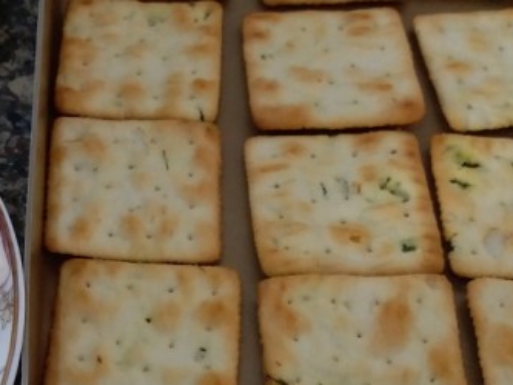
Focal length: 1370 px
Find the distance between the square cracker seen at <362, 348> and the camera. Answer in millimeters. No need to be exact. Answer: 438 mm
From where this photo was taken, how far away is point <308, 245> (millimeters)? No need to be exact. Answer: 463 mm
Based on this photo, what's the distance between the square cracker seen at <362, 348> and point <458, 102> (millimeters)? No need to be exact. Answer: 117 mm
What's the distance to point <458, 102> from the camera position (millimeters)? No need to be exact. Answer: 499 mm
